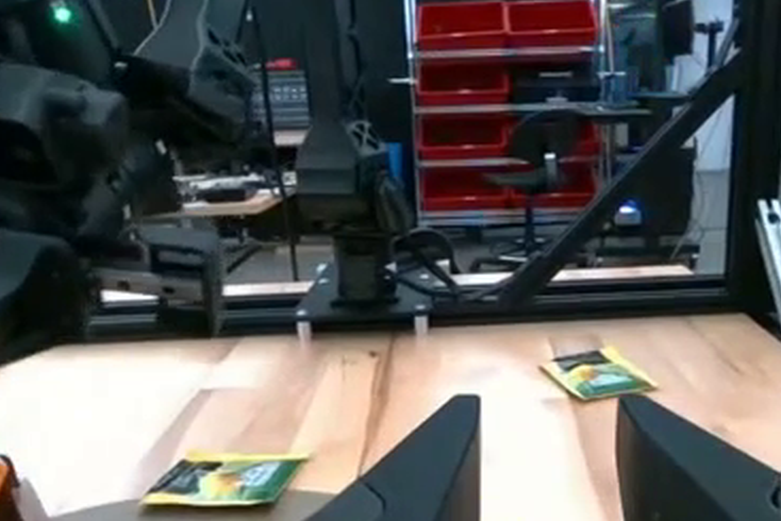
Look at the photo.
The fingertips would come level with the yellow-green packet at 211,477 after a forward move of 9.5 in.
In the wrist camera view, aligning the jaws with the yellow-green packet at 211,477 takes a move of 6.7 in to the left and 6.7 in down.
